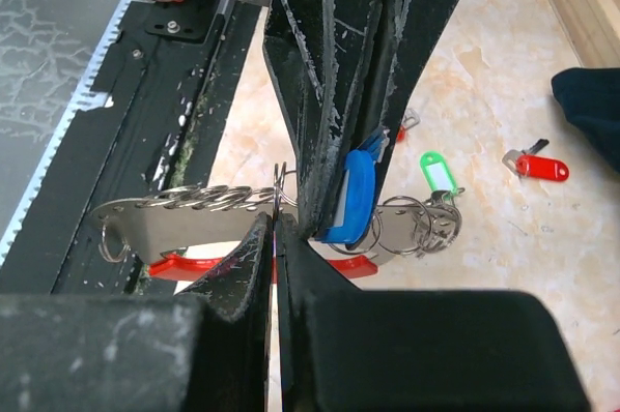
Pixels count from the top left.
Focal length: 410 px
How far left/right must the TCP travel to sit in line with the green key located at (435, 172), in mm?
Approximately 143 millimeters right.
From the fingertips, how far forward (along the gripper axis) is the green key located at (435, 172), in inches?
Still 6.3 inches.
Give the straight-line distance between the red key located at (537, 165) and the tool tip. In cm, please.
roughly 32.9 centimeters
